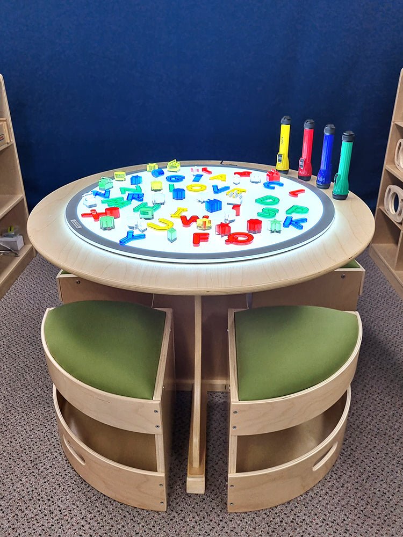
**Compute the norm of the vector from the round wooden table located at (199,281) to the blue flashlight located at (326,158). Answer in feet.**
2 ft

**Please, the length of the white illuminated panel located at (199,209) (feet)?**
2 ft

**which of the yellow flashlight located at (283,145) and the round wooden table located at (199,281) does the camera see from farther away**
The yellow flashlight

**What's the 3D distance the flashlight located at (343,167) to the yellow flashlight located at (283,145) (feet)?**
1 ft

